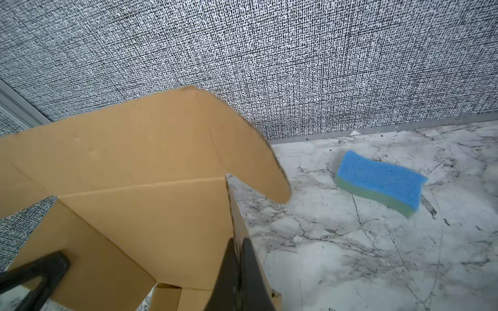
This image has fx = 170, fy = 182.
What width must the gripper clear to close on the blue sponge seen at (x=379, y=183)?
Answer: Looks like 0.061 m.
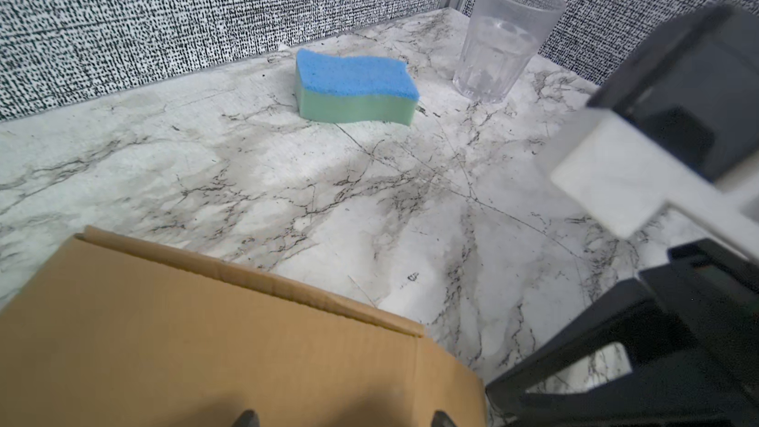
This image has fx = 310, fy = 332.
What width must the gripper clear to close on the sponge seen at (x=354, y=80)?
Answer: Looks like 0.064 m.
